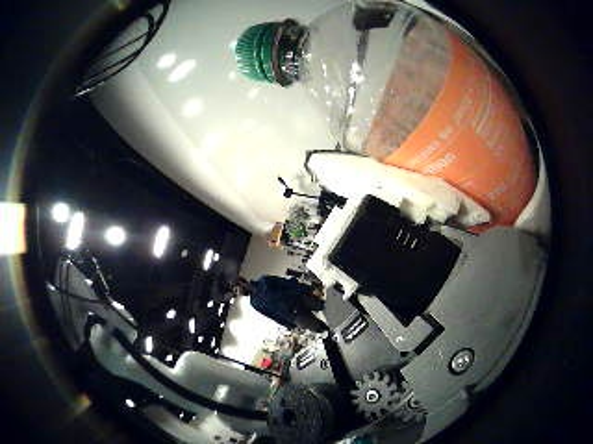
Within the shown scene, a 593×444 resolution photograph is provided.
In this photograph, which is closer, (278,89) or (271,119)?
(278,89)

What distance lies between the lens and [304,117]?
2.253 feet

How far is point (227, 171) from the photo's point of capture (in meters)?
1.486

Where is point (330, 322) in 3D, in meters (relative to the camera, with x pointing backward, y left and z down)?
(-0.472, -0.134, 0.399)

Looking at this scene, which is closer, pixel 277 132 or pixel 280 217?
pixel 277 132

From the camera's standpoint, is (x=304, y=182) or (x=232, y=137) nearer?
(x=232, y=137)

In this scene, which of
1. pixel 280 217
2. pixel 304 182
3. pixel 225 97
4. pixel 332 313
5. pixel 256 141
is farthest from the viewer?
pixel 280 217

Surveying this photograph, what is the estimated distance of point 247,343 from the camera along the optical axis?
156.81 inches

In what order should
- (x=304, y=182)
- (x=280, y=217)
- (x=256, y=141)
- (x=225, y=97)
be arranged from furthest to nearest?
1. (x=280, y=217)
2. (x=304, y=182)
3. (x=256, y=141)
4. (x=225, y=97)

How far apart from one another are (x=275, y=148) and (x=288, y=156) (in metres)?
0.112

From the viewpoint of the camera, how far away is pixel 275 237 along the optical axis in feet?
8.855

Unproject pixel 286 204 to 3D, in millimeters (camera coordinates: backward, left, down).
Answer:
(-1902, 125, -197)

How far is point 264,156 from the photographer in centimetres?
110.5

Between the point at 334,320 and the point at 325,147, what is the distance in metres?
0.929

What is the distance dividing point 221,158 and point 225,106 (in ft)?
2.153

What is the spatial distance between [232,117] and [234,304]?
18.839 ft

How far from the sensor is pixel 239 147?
3.457ft

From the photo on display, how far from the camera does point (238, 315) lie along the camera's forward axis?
14.594 feet

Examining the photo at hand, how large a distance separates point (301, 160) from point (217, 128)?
687 mm

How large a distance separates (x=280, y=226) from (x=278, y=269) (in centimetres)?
300.6

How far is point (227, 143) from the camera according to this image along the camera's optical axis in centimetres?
103.9

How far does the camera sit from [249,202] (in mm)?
2222

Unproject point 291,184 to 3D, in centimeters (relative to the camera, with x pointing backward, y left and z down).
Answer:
(-140.5, 3.8, -34.9)
